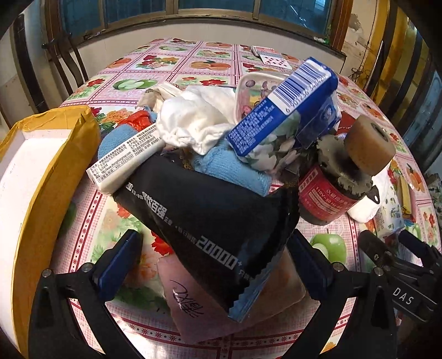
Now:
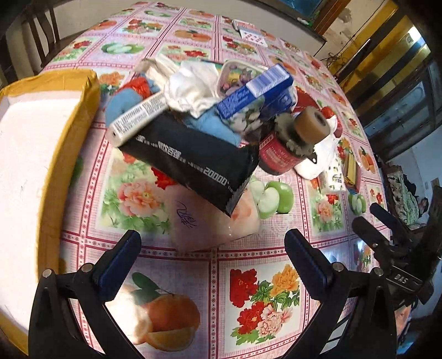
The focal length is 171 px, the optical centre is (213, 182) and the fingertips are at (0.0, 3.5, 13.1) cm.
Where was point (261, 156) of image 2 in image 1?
[302, 202]
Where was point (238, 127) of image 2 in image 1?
[264, 166]
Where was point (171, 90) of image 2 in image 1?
[163, 119]
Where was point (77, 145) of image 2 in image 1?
[71, 189]
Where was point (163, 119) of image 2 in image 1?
[156, 160]
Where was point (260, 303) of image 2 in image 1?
out of view
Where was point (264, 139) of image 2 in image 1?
[305, 177]
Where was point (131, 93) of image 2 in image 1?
[125, 130]
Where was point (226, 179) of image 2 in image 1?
[237, 256]
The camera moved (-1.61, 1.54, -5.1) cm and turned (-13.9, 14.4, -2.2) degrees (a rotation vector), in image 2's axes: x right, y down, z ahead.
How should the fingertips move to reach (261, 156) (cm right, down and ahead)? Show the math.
In image 1: (302, 202)
Lens distortion: too large to triangulate
Estimated depth ≈ 18.2 cm
Right of the camera ≈ 5.3 cm
Down from the camera ≈ -2.8 cm
Offset = (right, down, depth) - fingertips = (5.3, -2.8, 18.2) - (0.0, 3.5, 13.1) = (5.3, -6.3, 5.1) cm
Is that point where the fingertips would close? no
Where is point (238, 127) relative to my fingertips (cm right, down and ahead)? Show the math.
In image 1: (264, 166)
Lens distortion: small
Without the rotation = (264, 166) rotated by (13.9, -14.4, 2.2) degrees = (222, 125)
Shift in x = 222 - 238 = -16 px
Pixels from centre = 222 - 213 = 9 px
Depth = (focal length · move right - pixels from centre · move ahead) / shift = (171 · (-1.61) - 9 · (-5.1)) / (-16) = (-275.31 - (-45.9)) / (-16) = -229.41 / (-16) = 14.3 cm
Right of the camera = (x - centre x) · depth / focal length = (238 - 213) · 14.3 / 171 = 2.1 cm
Down from the camera = (y - centre y) · depth / focal length = (127 - 182) · 14.3 / 171 = -4.6 cm
Offset = (right, down, depth) - fingertips = (2.1, -4.6, 14.3) - (0.0, 3.5, 13.1) = (2.1, -8.1, 1.2) cm
Is that point where the fingertips would close? no
